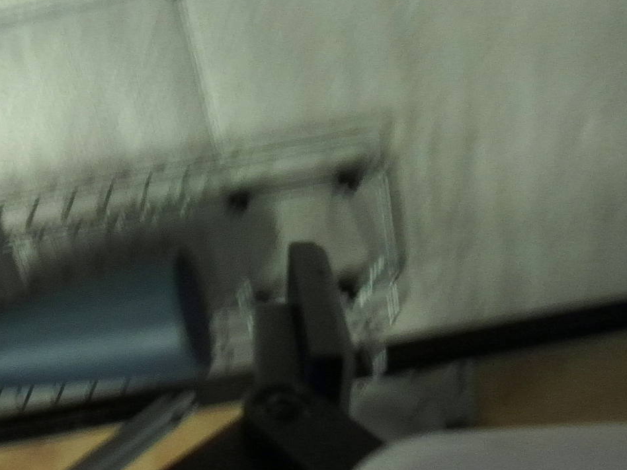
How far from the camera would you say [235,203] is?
51.5 centimetres

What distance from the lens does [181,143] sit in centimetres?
49.8

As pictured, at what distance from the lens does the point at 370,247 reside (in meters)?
0.54

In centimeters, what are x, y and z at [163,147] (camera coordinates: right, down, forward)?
(-10.6, -6.2, 49.8)

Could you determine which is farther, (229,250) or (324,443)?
(229,250)

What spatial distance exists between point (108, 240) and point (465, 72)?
10.93 inches

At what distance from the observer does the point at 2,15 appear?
459 mm

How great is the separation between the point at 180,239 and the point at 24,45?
0.559 ft

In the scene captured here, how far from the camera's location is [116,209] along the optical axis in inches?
20.09

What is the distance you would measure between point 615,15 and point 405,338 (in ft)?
0.87

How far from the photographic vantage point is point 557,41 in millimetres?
500

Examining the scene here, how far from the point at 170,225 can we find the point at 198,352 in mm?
95

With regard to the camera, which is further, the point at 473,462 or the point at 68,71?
the point at 68,71

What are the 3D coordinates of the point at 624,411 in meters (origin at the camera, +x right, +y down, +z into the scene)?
(0.252, 0.145, 0.607)

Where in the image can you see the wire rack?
(300, 184)

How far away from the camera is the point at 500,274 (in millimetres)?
555

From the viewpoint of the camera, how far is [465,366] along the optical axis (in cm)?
58.1

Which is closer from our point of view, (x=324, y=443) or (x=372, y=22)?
(x=324, y=443)
